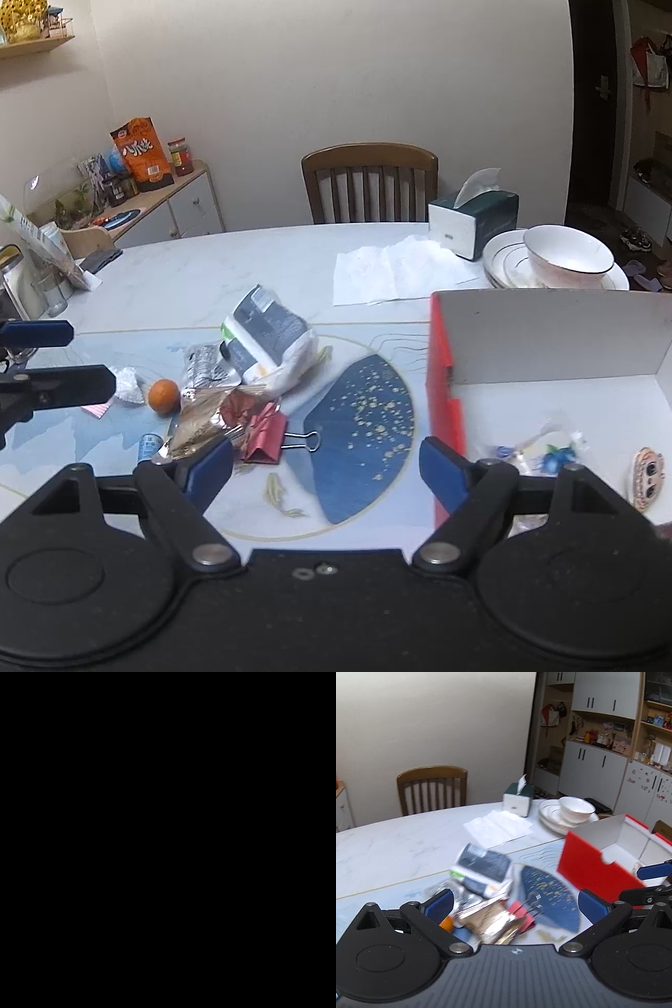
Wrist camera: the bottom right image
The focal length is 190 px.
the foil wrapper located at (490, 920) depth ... 27.1 centimeters
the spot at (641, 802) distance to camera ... 165.2 centimeters
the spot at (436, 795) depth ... 120.9 centimeters
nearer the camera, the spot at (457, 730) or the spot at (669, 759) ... the spot at (457, 730)
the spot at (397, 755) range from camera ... 96.8 centimeters
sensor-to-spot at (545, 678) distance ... 228.2 centimeters
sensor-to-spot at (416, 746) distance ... 100.0 centimeters
